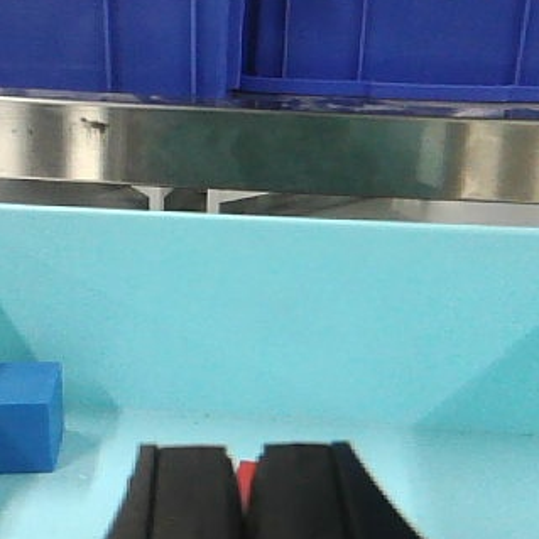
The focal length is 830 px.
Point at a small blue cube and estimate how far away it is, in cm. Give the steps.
Pixel: (14, 418)
Opposite edges: (12, 364), (15, 472)
Apparent span = sqrt((15 - 12)^2 + (472 - 364)^2) = 108 px
Real span: about 4.6 cm
Distance from the camera = focal length * real span / apparent span = 830 * 4.6 / 108 = 35.4 cm
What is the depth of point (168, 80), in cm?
64.6
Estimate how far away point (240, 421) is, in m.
0.394
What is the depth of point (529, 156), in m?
0.572
